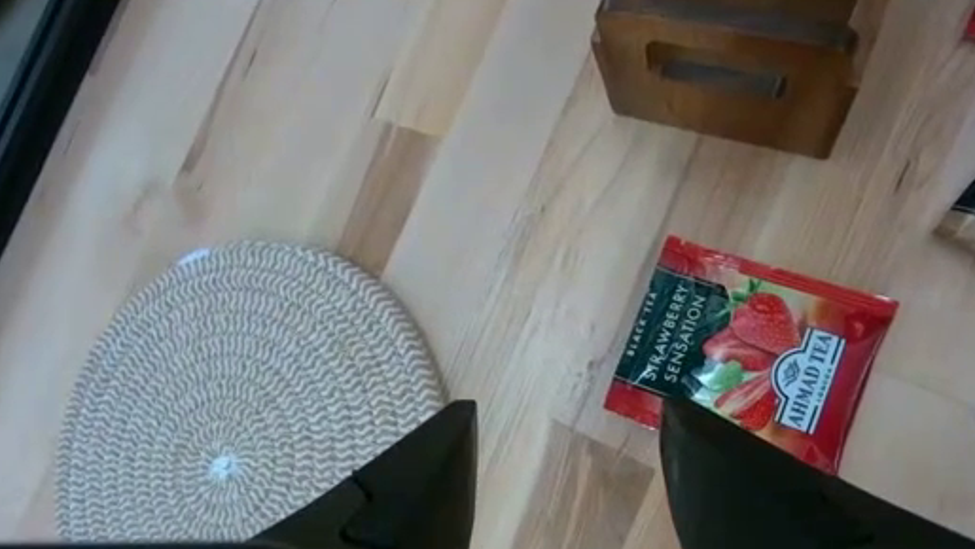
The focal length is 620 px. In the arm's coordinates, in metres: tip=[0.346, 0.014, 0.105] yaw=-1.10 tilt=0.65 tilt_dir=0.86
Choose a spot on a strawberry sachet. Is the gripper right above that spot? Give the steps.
Strawberry sachet: pixel (750, 351)
Where the gripper would land: (635, 452)
Offset right in the picture ~ 0.040 m
Offset up in the picture ~ 0.032 m
Picture right, in the arm's axes = (cos(yaw), sin(yaw)) = (cos(-1.10), sin(-1.10)) = (0.454, -0.891)
Picture up, in the arm's axes = (-sin(yaw), cos(yaw)) = (0.891, 0.454)
Move = offset right * picture right + offset up * picture up = 0.040 * (0.454, -0.891) + 0.032 * (0.891, 0.454) = (0.047, -0.021) m
Target = tip + move = (0.346, 0.014) + (0.047, -0.021) = (0.393, -0.007) m
Distance to move = sqrt(0.047**2 + (-0.021)**2) = 0.051 m
Lined up (within 0.02 m)? 0.051 >= 0.02, so no
